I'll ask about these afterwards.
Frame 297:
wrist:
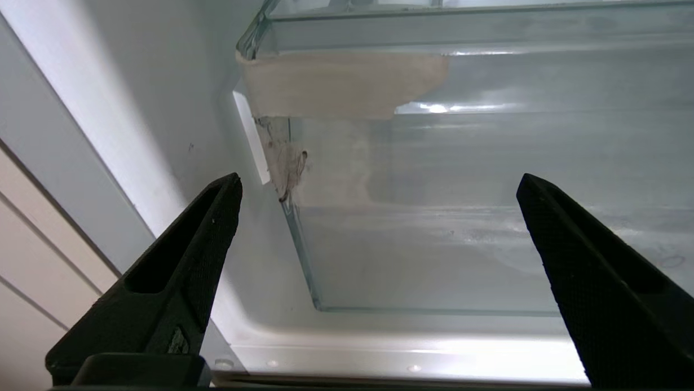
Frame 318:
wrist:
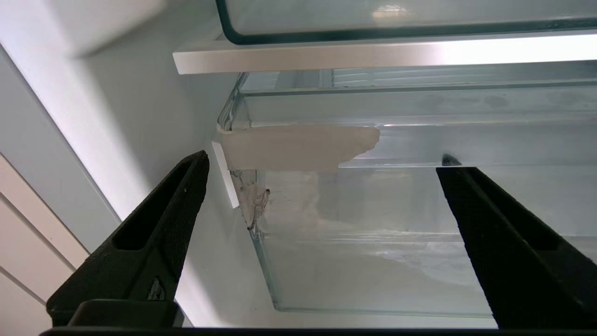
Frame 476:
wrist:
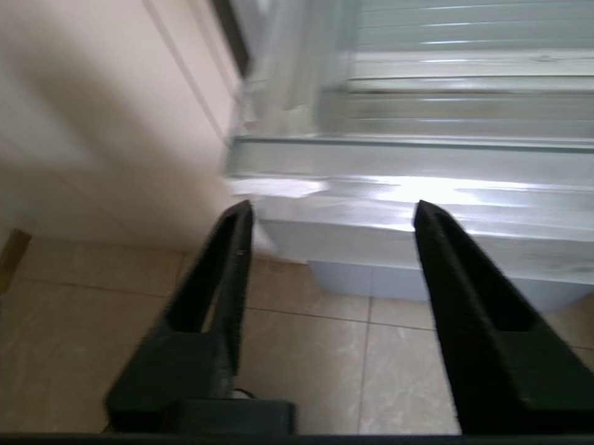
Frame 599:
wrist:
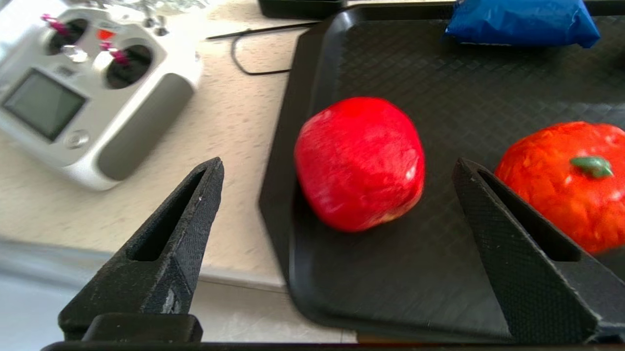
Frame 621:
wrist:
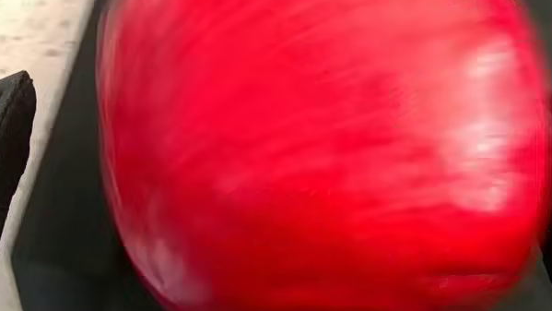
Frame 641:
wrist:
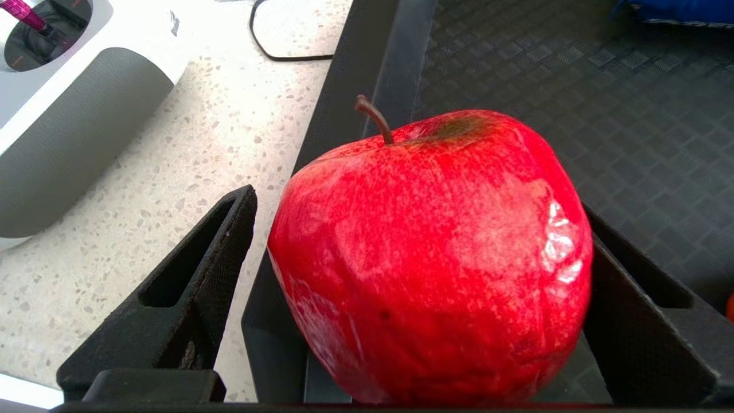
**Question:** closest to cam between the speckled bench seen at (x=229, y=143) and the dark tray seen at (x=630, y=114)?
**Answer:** The dark tray.

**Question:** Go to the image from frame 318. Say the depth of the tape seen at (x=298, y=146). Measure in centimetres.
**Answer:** About 10.8 centimetres.

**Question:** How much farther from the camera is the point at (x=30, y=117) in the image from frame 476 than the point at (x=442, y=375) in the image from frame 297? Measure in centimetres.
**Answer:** 47.6 centimetres.

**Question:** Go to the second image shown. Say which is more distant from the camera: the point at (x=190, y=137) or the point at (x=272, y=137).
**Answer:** The point at (x=190, y=137).

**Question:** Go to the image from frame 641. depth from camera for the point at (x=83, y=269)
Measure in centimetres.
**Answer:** About 19.8 centimetres.

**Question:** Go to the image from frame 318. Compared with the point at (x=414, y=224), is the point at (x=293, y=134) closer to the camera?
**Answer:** Yes.

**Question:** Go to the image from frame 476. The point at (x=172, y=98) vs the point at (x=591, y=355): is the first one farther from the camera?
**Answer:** No.

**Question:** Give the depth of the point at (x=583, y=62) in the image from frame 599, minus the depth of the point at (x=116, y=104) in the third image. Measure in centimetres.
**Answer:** -33.8 centimetres.

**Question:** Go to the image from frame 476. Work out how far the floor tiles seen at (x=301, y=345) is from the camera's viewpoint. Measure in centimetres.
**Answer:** About 113.3 centimetres.

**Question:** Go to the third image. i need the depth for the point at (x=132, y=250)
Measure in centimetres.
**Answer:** About 133.9 centimetres.

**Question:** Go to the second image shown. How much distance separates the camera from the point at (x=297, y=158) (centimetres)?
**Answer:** About 11.1 centimetres.

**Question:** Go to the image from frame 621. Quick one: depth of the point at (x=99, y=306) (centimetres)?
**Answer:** About 13.3 centimetres.

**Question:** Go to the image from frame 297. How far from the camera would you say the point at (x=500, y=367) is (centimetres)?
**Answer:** About 21.0 centimetres.

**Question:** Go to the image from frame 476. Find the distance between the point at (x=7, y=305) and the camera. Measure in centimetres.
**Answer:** About 132.4 centimetres.

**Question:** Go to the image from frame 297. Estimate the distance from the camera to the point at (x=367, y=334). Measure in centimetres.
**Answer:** About 20.6 centimetres.

